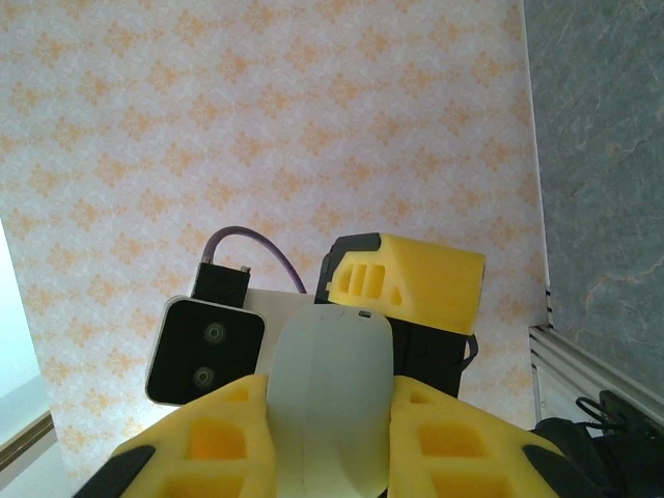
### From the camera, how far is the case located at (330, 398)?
77 millimetres

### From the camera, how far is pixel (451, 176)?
718 millimetres

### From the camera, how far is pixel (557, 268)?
611 millimetres

